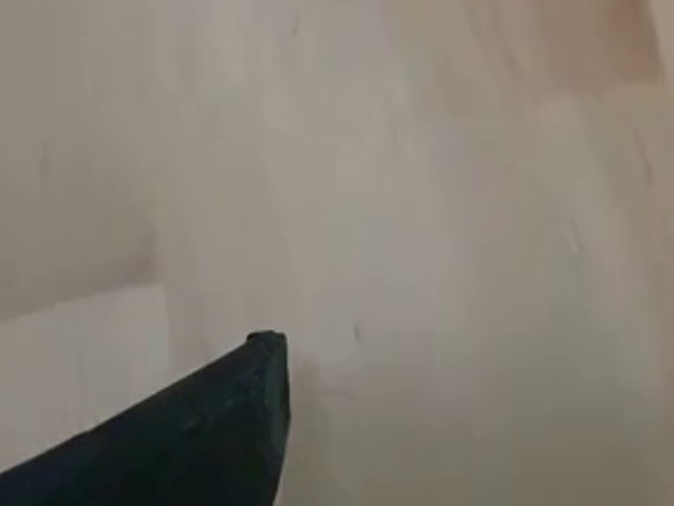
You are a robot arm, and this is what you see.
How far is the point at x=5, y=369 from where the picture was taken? 12.8 centimeters
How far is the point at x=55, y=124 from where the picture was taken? 13.8 centimeters
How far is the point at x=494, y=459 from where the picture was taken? 11.6 centimeters
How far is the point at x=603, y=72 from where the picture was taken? 13.1 centimeters
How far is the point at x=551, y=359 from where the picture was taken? 11.9 centimeters
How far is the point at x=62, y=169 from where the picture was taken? 13.6 centimeters
